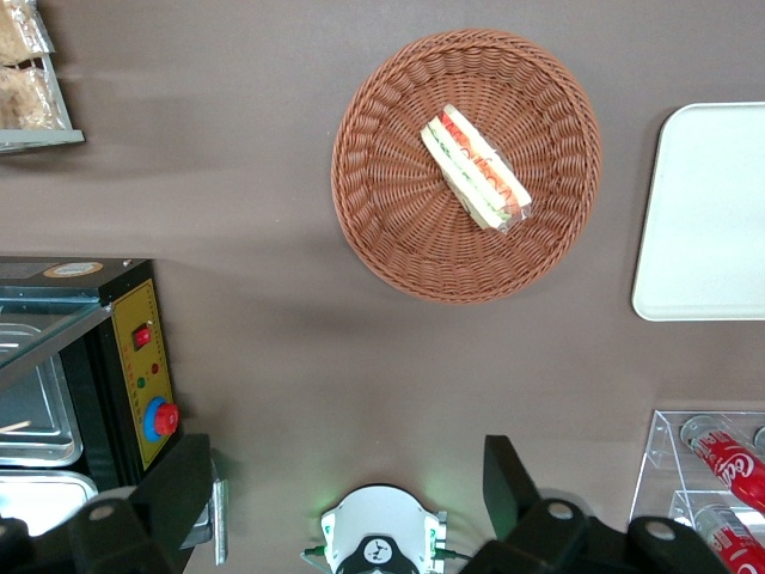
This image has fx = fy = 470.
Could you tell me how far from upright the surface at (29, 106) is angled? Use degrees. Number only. 88
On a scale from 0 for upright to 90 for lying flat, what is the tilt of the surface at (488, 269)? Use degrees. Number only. 40
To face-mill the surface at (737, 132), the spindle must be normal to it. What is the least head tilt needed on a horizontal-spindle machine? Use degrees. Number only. 90
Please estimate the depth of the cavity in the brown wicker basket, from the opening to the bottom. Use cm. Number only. 4.6
